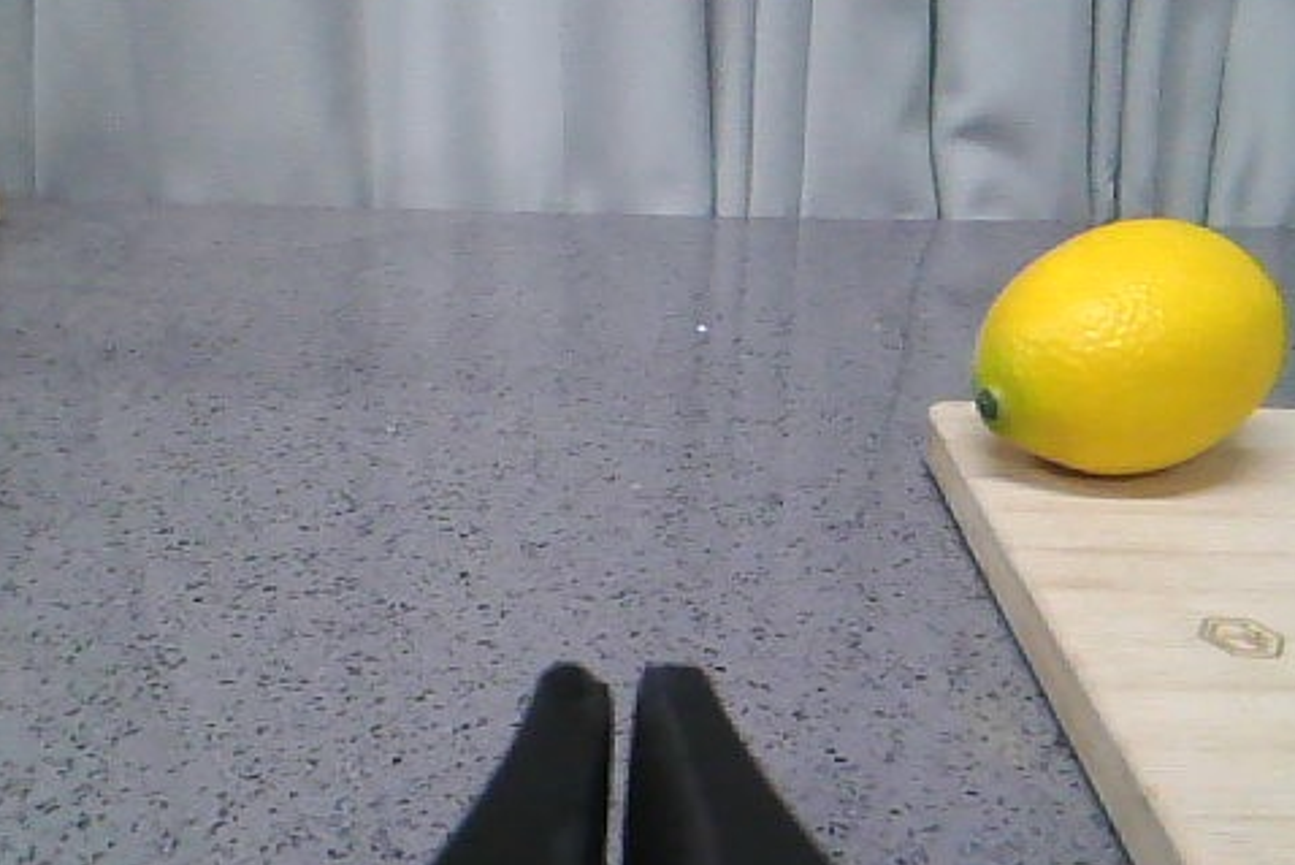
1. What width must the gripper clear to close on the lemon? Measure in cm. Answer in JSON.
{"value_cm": 8.1}
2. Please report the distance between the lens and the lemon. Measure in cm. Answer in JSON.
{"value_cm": 33.7}
